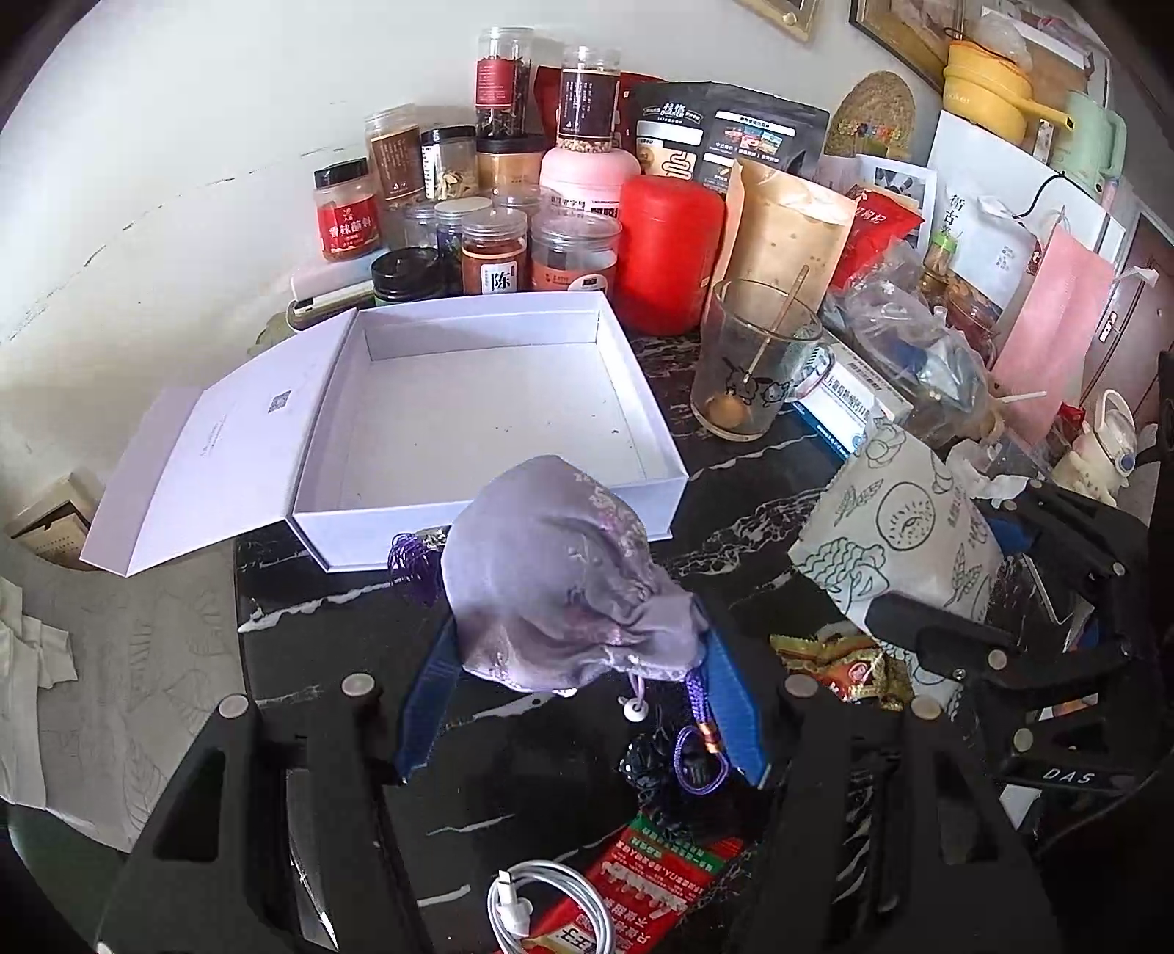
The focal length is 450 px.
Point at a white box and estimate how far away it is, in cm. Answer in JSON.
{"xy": [365, 428], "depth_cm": 32.9}
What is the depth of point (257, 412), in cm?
27.8
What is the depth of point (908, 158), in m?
0.439
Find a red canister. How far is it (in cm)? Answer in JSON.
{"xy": [670, 220], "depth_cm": 35.5}
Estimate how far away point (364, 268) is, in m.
0.419
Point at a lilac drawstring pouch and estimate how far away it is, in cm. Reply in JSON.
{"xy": [556, 591], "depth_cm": 9.5}
